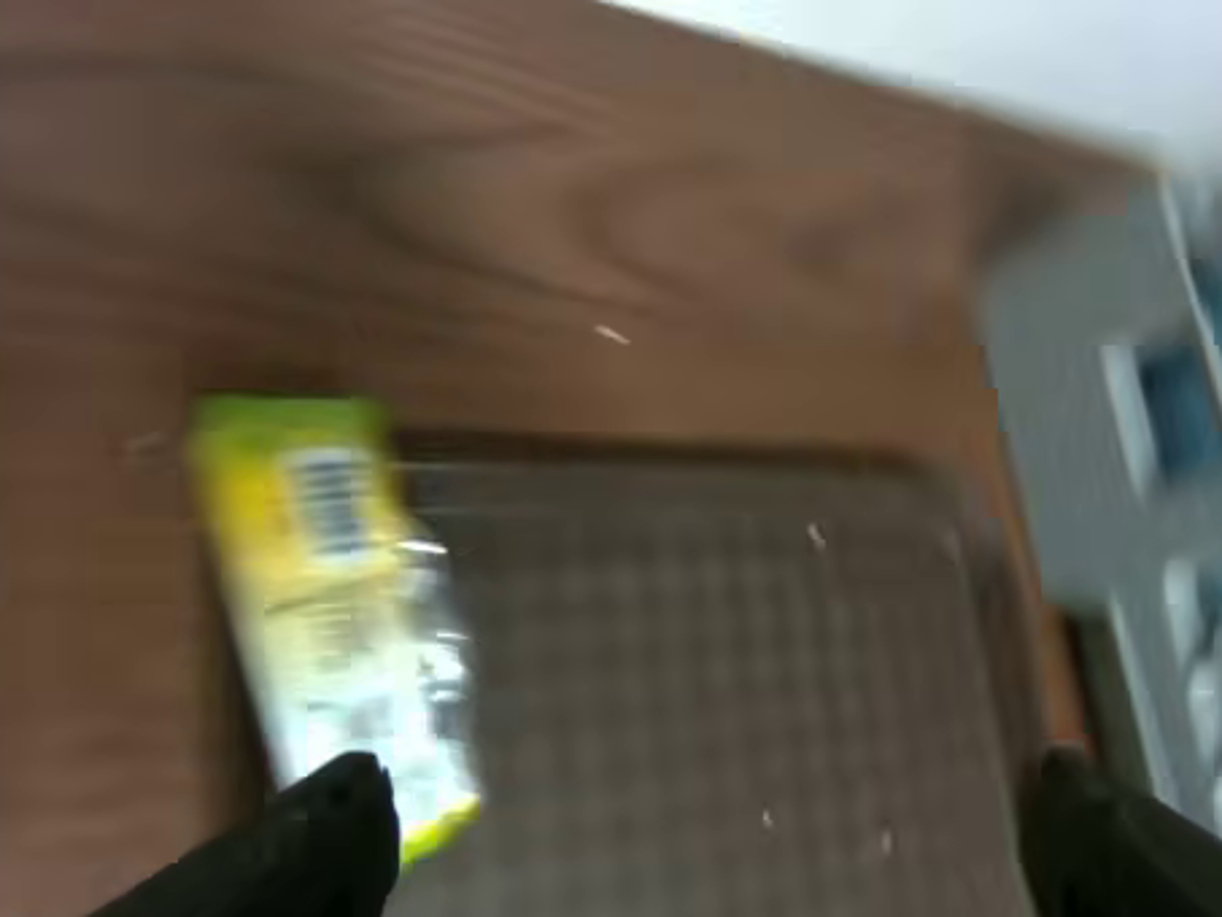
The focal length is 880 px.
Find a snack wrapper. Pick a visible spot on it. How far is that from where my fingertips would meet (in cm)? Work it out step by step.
Where the fingertips would meet: pixel (693, 798), depth ≈ 9.5 cm
Snack wrapper: pixel (341, 629), depth ≈ 23.3 cm
Ahead = object depth − fingertip depth = 23.3 − 9.5 = 13.8 cm
Right of the fingertips ≈ -9.6 cm
Down from the fingertips ≈ 0.4 cm
Distance = √(ahead² + right² + down²) = √(13.8² + (-9.6)² + 0.4²) = 16.8 cm
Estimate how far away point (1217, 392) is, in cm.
33.7
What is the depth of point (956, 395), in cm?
41.0
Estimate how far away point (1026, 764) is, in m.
0.36
